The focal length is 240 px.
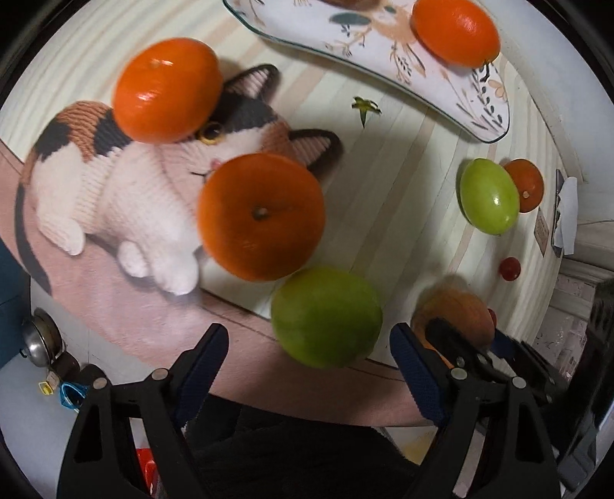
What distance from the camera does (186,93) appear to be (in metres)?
0.08

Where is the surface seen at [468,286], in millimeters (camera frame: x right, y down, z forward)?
(149, 24, 182)

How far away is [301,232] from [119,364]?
4.021 feet

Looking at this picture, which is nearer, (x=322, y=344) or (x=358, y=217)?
(x=322, y=344)

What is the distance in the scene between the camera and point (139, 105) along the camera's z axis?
6.8cm

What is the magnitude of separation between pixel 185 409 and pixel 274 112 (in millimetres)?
155

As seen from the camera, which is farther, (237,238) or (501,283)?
(501,283)

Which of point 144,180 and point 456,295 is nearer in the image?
point 144,180

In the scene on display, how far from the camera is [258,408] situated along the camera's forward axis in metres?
0.16

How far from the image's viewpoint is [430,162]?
0.15 metres

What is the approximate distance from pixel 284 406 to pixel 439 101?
275 millimetres

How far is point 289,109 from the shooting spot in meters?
0.12

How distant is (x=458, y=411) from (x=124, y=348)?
0.20 meters

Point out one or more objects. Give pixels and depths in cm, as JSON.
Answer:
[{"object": "cat-print mat", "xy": [127, 191], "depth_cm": 10.9}]

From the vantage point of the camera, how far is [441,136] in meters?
0.15

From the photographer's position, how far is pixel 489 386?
0.183 feet

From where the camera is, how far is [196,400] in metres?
0.07

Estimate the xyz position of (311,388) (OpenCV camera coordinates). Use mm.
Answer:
(2, 98, 161)
